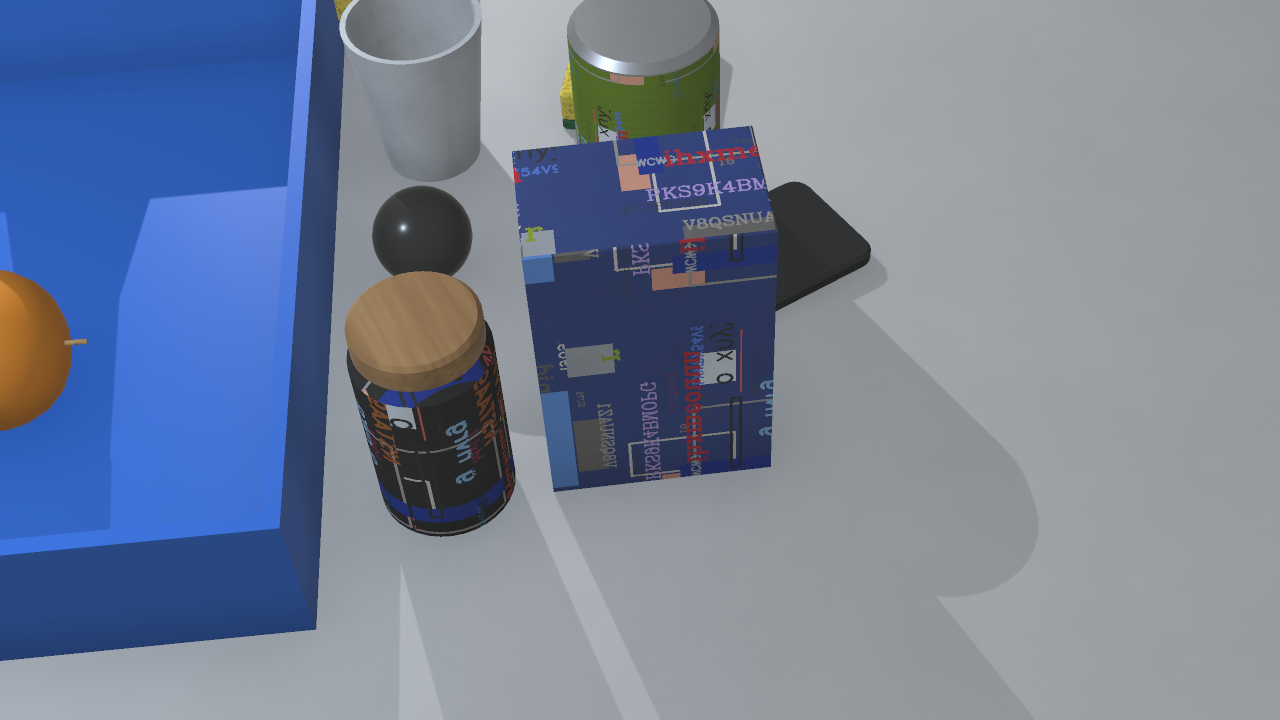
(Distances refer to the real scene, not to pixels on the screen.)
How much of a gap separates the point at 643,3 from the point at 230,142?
259 millimetres

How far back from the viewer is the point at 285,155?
34.98 inches

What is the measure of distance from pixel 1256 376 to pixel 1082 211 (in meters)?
0.130

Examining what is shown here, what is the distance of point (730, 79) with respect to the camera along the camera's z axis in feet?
3.018

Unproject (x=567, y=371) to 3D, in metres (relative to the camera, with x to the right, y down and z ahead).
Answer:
(-0.030, 0.005, 0.671)

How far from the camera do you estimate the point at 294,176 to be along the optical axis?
76.9cm

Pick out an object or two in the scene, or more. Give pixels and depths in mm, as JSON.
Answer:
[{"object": "jar", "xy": [431, 402], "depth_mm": 645}, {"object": "ball", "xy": [422, 232], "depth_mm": 786}]

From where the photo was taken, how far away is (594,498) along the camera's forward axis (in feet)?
2.396

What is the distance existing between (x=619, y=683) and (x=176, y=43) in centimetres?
48.6

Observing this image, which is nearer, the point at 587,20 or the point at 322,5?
the point at 587,20

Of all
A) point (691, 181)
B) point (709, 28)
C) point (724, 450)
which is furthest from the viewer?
point (709, 28)

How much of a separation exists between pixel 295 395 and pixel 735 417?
190 millimetres

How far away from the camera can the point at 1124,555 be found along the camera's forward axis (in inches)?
27.49

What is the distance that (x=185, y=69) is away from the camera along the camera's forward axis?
0.942 m

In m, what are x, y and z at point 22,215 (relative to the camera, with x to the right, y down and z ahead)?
(-0.331, -0.077, 0.865)

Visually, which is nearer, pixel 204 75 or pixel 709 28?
pixel 709 28

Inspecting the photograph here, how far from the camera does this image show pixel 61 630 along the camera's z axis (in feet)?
2.211

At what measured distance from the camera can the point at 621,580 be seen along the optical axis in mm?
701
